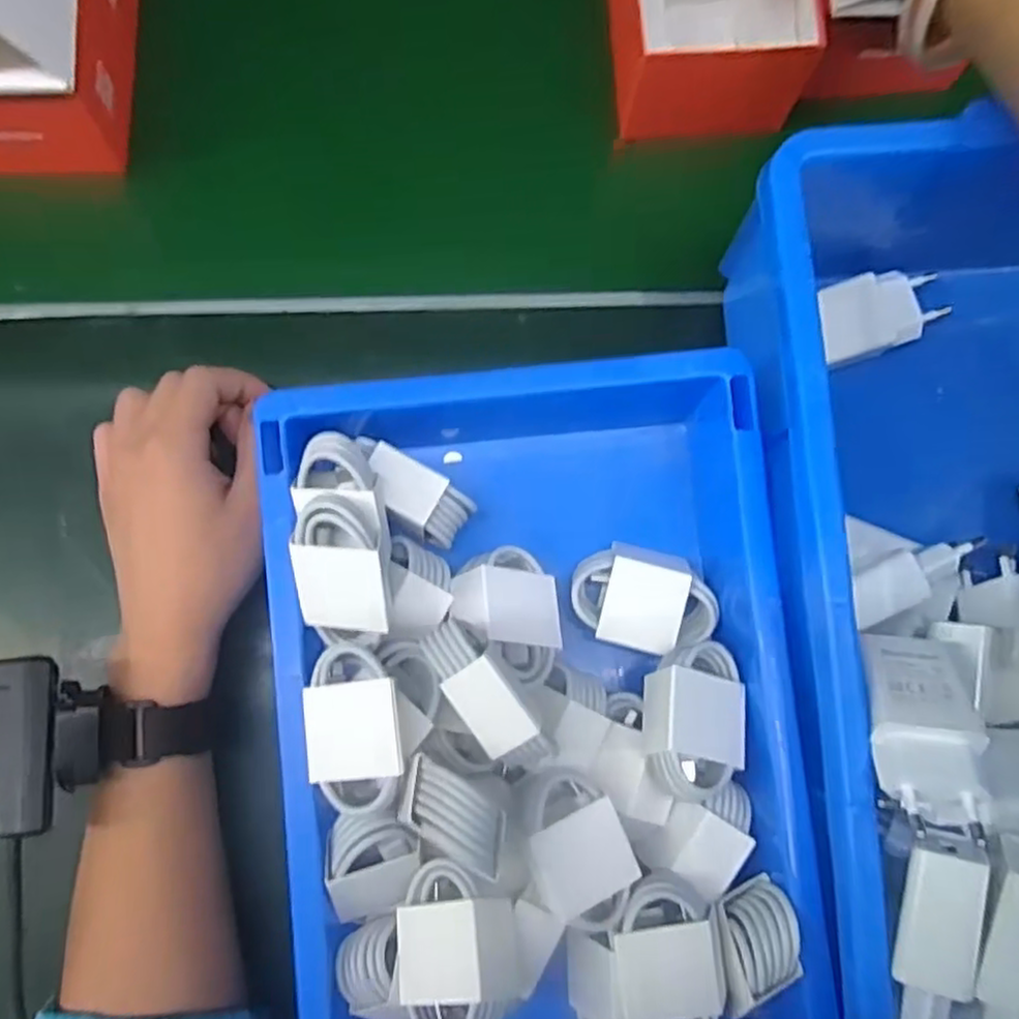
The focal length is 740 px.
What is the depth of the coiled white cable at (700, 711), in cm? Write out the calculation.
Endpoints: (699, 643), (699, 801)
Actual size: about 6.7 cm
Size in the image = 801 - 643 = 158 px
Distance from the camera = focal length * actual size / size in the image = 740 * 6.7 / 158 = 31.4 cm
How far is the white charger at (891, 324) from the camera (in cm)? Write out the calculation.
Endpoints: (823, 347), (951, 308)
Actual size: about 6.5 cm
Size in the image = sqrt((951 - 823)^2 + (347 - 308)^2) = 134 px
Distance from the camera = focal length * actual size / size in the image = 740 * 6.5 / 134 = 35.9 cm
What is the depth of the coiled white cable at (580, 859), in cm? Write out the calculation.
Endpoints: (548, 767), (602, 929)
Actual size: about 6.8 cm
Size in the image = sqrt((602 - 548)^2 + (929 - 767)^2) = 171 px
Distance from the camera = focal length * actual size / size in the image = 740 * 6.8 / 171 = 29.4 cm
